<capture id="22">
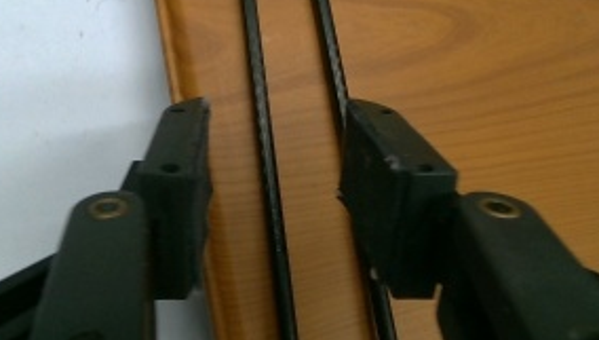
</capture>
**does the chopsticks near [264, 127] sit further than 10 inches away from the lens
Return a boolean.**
false

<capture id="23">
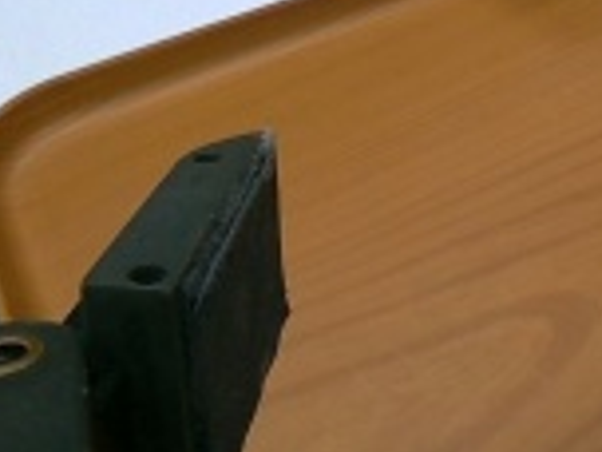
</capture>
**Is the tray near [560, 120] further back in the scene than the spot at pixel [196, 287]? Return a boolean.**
true

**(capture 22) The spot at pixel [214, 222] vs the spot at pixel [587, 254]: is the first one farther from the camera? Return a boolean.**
false

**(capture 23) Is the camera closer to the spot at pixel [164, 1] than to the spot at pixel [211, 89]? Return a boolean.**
false

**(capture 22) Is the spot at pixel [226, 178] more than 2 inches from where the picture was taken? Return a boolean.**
true

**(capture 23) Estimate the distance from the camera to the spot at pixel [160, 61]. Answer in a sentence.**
I'd say 10.5 inches.

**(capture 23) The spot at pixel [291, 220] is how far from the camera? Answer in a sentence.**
It's about 8.8 inches away.

